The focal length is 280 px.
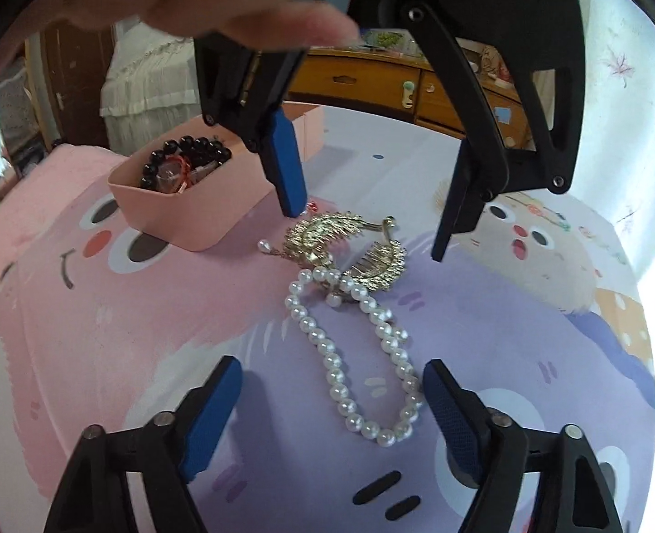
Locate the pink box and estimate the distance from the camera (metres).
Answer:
[194,189], 0.144 metres

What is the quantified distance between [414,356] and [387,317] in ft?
0.08

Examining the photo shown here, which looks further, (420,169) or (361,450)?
(420,169)

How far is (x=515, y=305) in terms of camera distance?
0.15 meters

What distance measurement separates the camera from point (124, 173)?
194 millimetres

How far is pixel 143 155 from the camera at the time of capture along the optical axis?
0.21m

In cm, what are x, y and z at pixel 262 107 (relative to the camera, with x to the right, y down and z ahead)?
(-2.7, -6.7, 10.1)

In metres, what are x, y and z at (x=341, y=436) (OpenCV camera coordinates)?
(0.006, 0.071, 0.102)

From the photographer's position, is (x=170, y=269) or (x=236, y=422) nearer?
(x=236, y=422)

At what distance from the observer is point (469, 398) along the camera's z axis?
77 mm

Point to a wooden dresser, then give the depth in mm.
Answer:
(392, 89), 726 mm

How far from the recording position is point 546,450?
48 mm

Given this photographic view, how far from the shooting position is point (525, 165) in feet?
0.24

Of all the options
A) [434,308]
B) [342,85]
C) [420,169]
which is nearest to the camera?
[434,308]

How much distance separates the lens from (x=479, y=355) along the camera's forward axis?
0.413ft

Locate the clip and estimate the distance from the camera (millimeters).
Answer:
(347, 248), 176 millimeters

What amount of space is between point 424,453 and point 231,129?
6.74 inches

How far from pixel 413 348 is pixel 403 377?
18mm

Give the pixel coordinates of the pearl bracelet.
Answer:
[357, 357]

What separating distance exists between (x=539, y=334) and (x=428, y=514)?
0.12 meters

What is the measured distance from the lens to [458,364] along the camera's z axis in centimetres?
12.3
